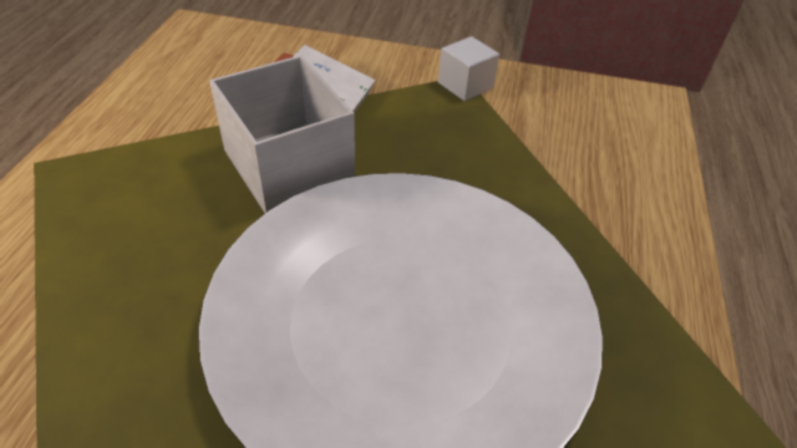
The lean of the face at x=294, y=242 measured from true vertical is 69 degrees.
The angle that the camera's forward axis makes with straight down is 44 degrees.
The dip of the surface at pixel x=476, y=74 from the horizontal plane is 90 degrees.
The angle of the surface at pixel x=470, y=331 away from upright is 90 degrees.
